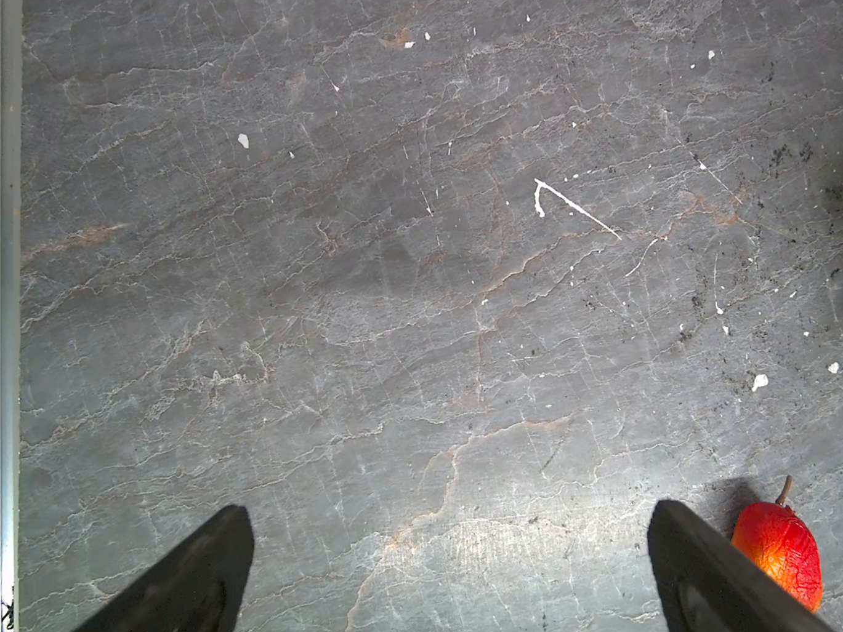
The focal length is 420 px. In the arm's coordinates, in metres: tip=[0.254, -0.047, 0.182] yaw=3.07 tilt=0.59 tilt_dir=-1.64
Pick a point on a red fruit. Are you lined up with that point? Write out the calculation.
Red fruit: pixel (771, 535)
Spot straight below the gripper: (447, 422)
Error right in the image ≈ 0.186 m
Error up in the image ≈ -0.058 m
Image right, in the arm's axes = (cos(yaw), sin(yaw)) = (cos(3.07), sin(3.07)) = (-0.997, 0.072)
Image up, in the arm's axes = (-sin(yaw), cos(yaw)) = (-0.072, -0.997)
Move = error right × image right + error up × image up = 0.186 × (-0.997, 0.072) + (-0.058) × (-0.072, -0.997) = (-0.181, 0.071) m
Target = tip + move = (0.254, -0.047) + (-0.181, 0.071) = (0.073, 0.024) m
Distance to move = √((-0.181)² + 0.071²) = 0.194 m
Lined up (within 0.02 m)? 0.194 ≥ 0.02, so no
